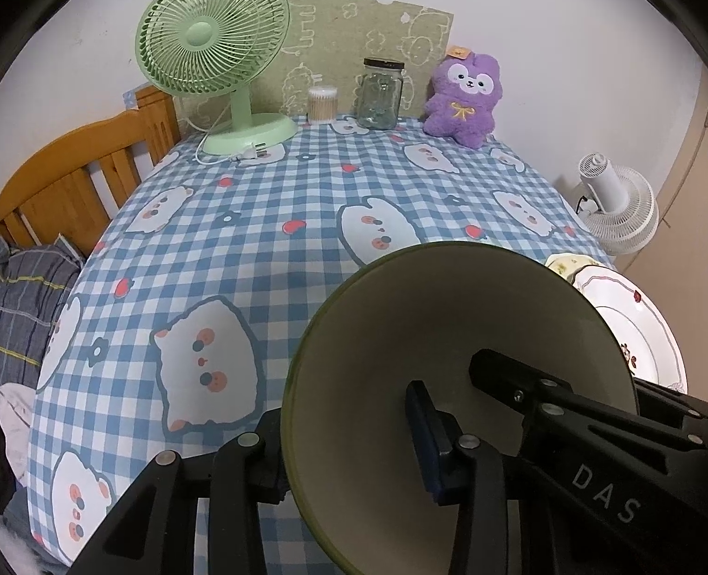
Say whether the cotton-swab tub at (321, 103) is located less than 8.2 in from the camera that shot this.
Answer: nope
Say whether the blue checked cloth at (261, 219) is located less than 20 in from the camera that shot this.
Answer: yep
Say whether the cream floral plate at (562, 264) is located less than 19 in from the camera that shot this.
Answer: yep
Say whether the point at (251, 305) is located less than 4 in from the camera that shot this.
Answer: nope
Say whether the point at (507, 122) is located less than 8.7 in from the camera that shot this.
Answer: nope
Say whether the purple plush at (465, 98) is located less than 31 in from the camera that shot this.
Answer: yep
